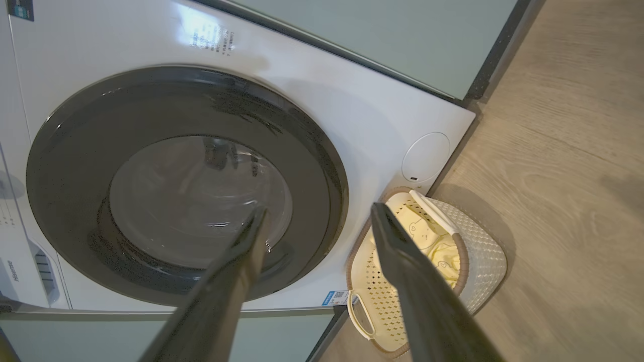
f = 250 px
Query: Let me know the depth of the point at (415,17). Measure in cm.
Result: 34.4 centimetres.
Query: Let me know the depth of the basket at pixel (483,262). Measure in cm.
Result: 34.8 centimetres.
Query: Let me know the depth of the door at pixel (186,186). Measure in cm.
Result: 41.6 centimetres.
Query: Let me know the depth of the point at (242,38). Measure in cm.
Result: 30.1 centimetres.
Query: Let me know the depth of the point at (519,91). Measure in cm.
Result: 43.0 centimetres.
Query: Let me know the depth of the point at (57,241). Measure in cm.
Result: 35.6 centimetres.
